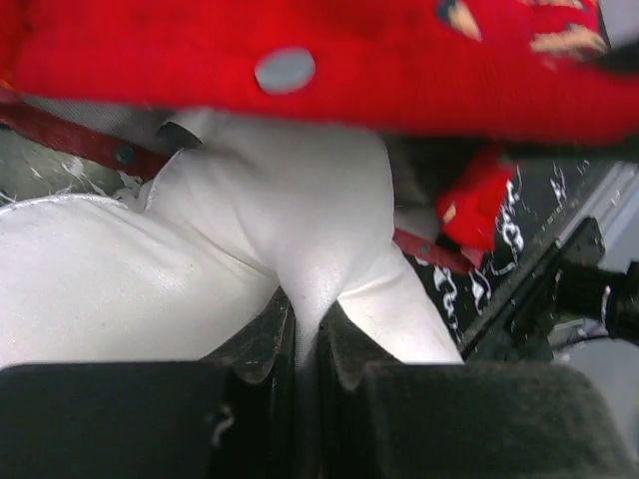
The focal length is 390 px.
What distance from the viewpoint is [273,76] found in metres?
0.09

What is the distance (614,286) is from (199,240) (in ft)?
1.47

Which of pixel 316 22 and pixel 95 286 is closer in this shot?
pixel 316 22

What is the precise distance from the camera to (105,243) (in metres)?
0.16

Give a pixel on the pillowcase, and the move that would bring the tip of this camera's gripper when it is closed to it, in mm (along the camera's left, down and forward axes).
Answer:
(329,60), offset (-6, -59, -63)

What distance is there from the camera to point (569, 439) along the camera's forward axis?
29 millimetres

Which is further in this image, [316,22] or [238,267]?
[238,267]

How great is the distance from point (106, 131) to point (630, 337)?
49.2 cm

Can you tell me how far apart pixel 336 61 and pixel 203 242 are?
3.93 inches

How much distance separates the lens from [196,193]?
162 mm

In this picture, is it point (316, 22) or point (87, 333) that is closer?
point (316, 22)

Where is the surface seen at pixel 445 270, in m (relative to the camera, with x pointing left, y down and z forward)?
(-0.130, 0.028, 0.380)

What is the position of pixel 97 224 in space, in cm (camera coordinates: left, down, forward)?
(8.9, -0.7, 16.1)

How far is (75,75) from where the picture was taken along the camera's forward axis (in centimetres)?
11.8

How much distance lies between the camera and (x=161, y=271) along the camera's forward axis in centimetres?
15.9

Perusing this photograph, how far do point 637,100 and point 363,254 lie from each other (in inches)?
3.35

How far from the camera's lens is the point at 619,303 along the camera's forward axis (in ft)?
1.31

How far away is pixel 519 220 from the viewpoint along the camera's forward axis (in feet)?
1.40
